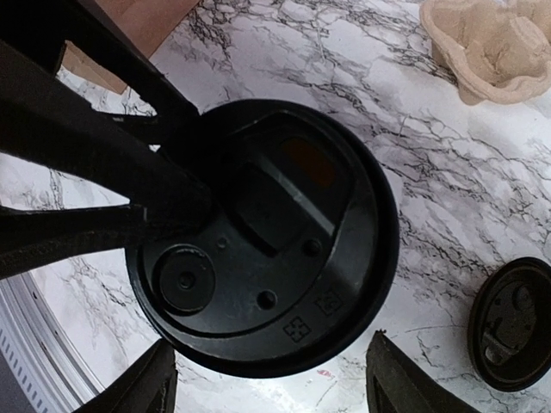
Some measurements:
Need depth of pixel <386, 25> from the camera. roughly 8.7 inches
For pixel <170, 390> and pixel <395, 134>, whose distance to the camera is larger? pixel <395, 134>
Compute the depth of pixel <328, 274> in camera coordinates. roughly 2.7 inches
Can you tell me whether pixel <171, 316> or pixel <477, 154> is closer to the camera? pixel <171, 316>
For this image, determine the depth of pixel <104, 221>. roughly 2.5 inches
